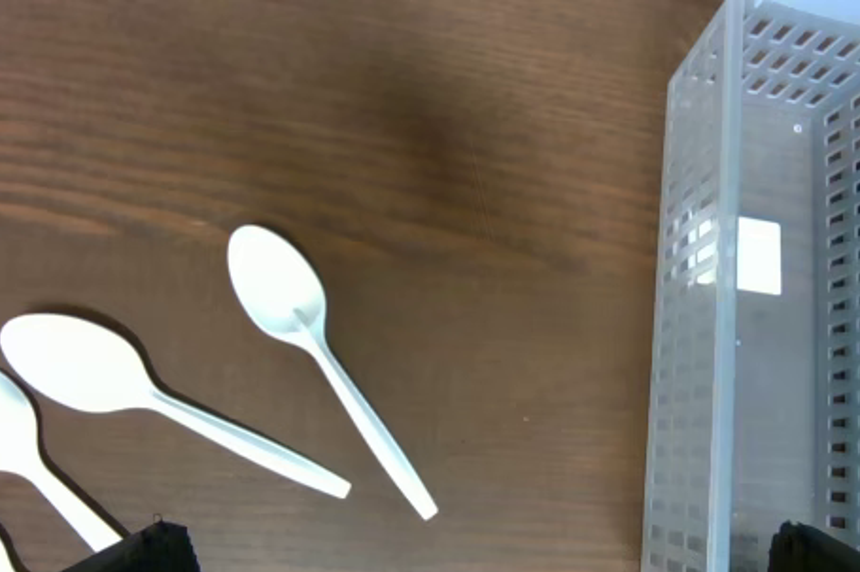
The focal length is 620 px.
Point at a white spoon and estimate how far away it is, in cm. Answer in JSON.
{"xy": [68, 355], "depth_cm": 28.5}
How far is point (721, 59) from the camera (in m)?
0.301
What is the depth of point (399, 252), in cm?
32.7
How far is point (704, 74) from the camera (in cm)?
32.4
